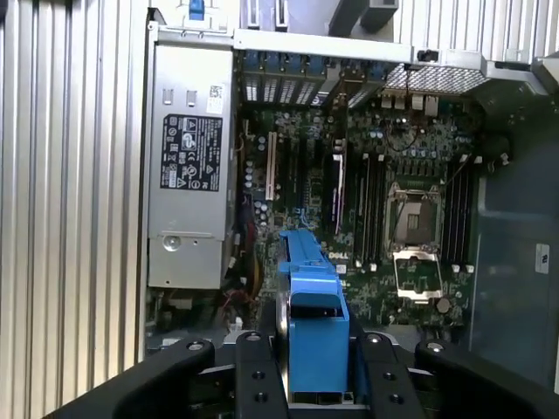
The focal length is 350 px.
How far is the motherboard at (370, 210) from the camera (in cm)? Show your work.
Actual size ~ 30.9 cm
Edges: (242, 203), (472, 217)
Size in pixels = sqrt((472 - 242)**2 + (217 - 203)**2) = 230 px
Distance from the camera = focal length * actual size / size in pixels = 350 * 30.9 / 230 = 47.0 cm
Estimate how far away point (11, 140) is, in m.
0.44
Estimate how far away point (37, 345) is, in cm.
45.0
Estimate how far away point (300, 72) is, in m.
0.33
